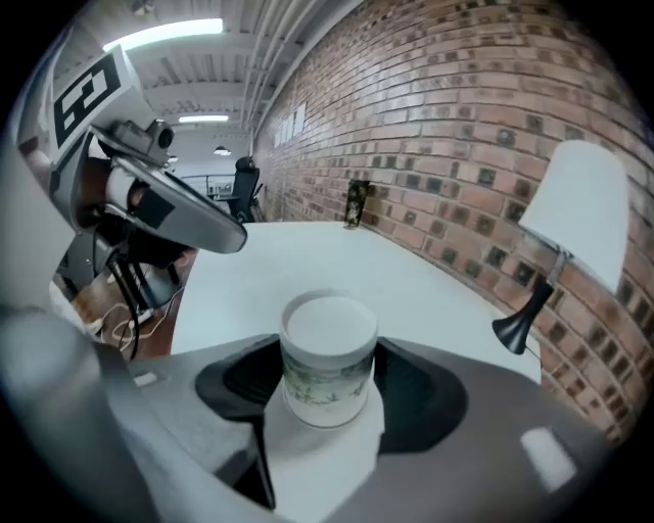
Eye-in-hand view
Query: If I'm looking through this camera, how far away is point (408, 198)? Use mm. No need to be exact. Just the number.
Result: 478
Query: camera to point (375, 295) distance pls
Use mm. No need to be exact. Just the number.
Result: 278
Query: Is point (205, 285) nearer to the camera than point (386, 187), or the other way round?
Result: point (205, 285)
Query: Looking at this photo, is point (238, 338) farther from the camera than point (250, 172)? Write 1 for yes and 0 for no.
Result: 0
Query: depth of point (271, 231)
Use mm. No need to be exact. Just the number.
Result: 482
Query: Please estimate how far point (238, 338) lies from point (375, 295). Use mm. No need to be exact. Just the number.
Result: 232
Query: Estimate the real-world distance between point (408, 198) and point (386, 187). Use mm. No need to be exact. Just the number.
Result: 109
